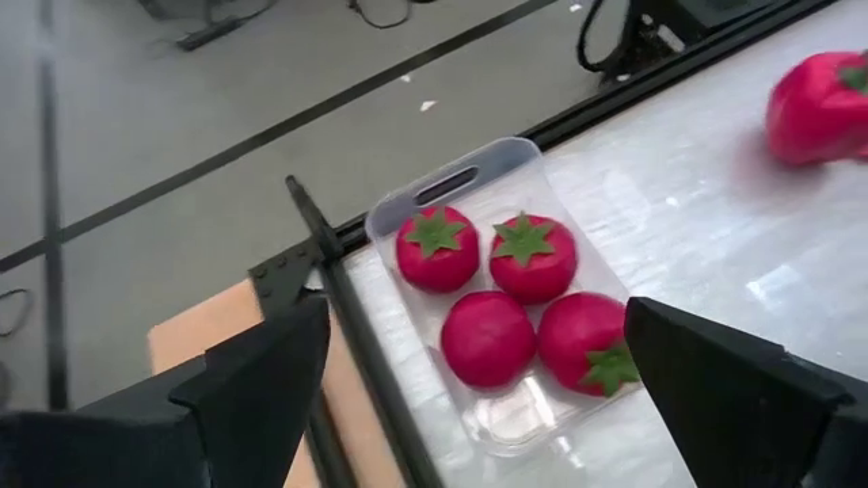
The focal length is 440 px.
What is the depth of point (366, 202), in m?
1.435
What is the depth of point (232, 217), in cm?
151.4
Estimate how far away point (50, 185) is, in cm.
175.5
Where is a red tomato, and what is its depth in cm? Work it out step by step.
Position in the image: (486, 334)
Edge pixels: (488, 292), (488, 388)
Apparent span = 388 - 292 = 96 px
Real span ≈ 6.3 cm
Depth = focal length * real span / apparent span = 440 * 6.3 / 96 = 28.9 cm
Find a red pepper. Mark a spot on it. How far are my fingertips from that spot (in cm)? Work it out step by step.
Where the fingertips would meet: pixel (478, 325), depth ≈ 11.0 cm
Red pepper: pixel (818, 103), depth ≈ 31.2 cm
Ahead = object depth - fingertip depth = 31.2 - 11.0 = 20.2 cm
Right of the fingertips ≈ 26.3 cm
Down from the fingertips ≈ -12.3 cm
Straight-line distance = sqrt(ahead^2 + right^2 + down^2) = sqrt(20.2^2 + 26.3^2 + (-12.3)^2) = 35.4 cm
